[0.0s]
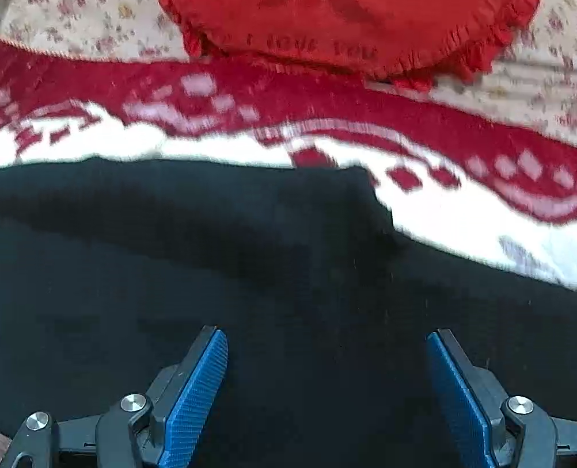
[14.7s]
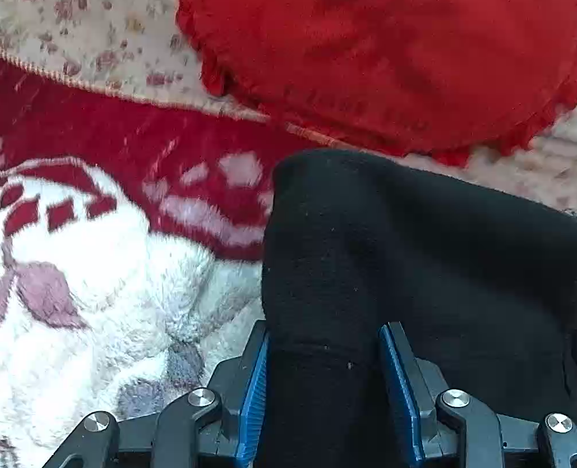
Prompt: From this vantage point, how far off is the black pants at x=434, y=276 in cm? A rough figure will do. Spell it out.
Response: Thirteen centimetres

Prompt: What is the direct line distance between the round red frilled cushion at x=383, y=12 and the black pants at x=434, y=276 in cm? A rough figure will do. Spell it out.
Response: Twenty-one centimetres

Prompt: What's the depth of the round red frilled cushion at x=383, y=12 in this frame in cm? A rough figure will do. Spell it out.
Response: Twenty-three centimetres

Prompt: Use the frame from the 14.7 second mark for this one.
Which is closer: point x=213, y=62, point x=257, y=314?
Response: Point x=257, y=314

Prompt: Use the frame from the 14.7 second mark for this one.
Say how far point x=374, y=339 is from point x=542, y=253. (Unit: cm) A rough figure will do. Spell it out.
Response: Nine centimetres

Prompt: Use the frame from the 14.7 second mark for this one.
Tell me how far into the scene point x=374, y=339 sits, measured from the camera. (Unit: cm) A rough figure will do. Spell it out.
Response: Eleven centimetres

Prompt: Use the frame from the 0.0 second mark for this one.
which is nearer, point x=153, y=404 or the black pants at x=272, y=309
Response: Point x=153, y=404

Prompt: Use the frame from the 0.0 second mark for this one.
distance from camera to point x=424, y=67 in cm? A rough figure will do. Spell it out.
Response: Thirty-six centimetres

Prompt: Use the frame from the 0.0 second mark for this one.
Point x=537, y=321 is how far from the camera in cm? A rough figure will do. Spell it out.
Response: Thirteen centimetres

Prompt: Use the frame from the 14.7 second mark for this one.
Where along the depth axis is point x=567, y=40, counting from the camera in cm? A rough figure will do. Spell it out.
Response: Twenty-one centimetres

